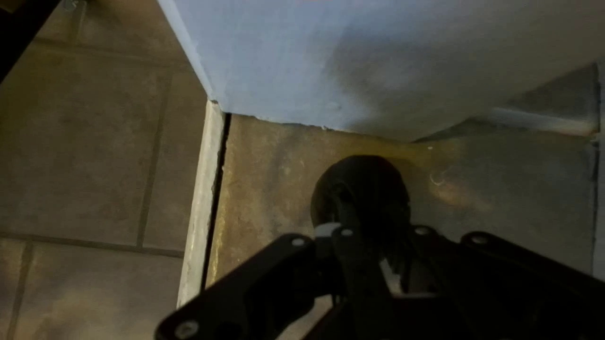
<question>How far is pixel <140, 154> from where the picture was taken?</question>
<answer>54.9 cm</answer>
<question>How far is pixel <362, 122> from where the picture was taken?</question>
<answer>19.5 cm</answer>
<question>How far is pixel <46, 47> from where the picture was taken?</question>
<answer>55.1 cm</answer>
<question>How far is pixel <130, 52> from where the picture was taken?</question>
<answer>56.2 cm</answer>
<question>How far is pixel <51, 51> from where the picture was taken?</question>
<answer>55.1 cm</answer>
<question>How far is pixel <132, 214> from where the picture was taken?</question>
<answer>54.1 cm</answer>
